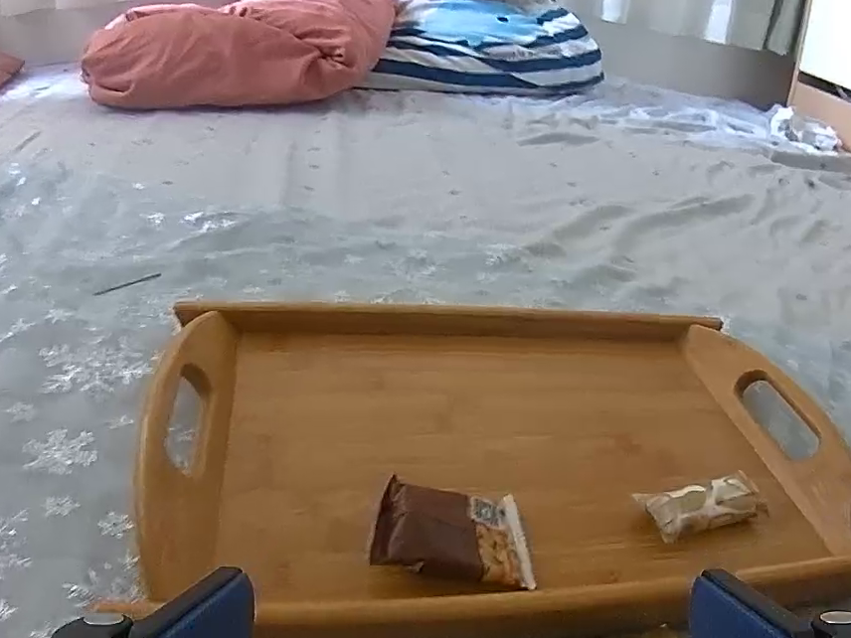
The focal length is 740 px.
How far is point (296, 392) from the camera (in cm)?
40.8
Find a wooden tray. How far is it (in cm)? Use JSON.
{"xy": [572, 413], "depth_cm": 42.6}
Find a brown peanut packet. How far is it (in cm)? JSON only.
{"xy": [428, 531], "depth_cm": 30.1}
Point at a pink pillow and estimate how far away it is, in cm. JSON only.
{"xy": [301, 42], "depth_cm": 102.9}
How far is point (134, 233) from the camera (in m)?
0.576
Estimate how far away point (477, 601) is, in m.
0.272
